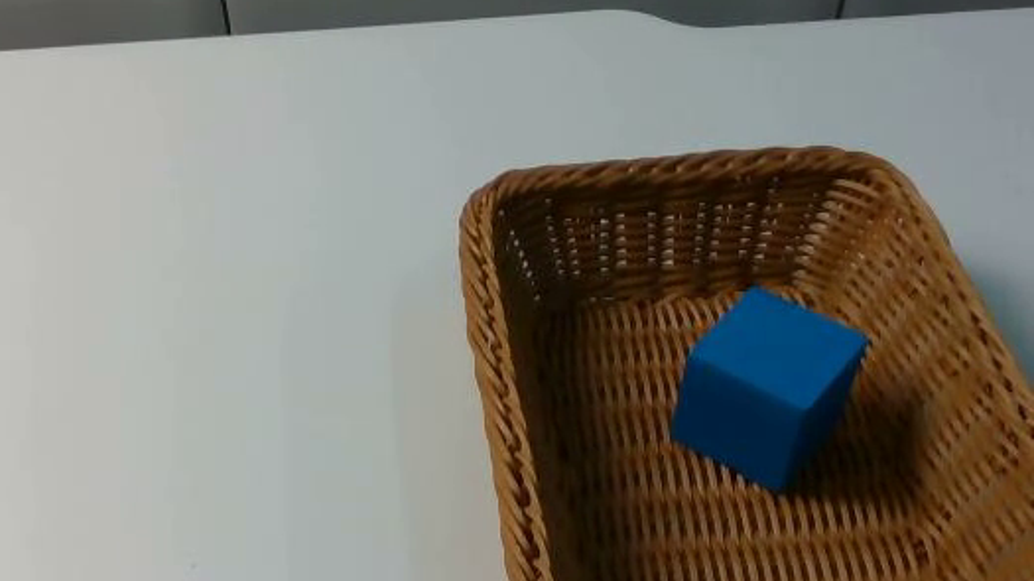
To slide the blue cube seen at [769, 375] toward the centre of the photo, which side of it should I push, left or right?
Right.
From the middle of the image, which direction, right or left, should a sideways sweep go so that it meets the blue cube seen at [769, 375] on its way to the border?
Right.
